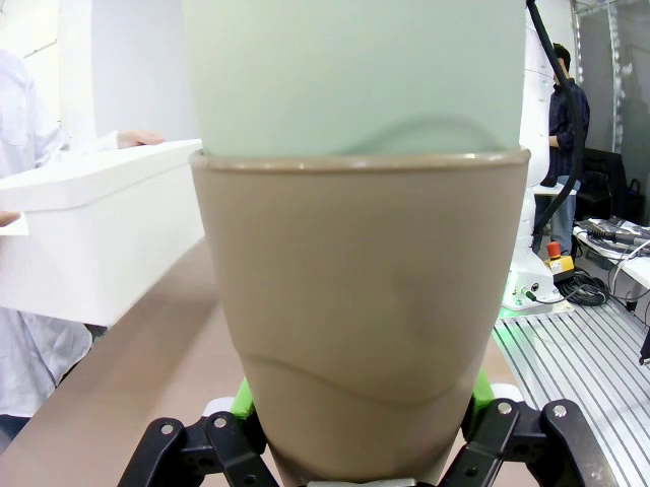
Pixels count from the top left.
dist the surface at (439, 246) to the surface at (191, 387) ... 44 centimeters
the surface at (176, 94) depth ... 241 centimeters
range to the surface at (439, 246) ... 6 centimeters
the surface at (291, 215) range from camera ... 6 centimeters
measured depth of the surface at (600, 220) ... 101 centimeters
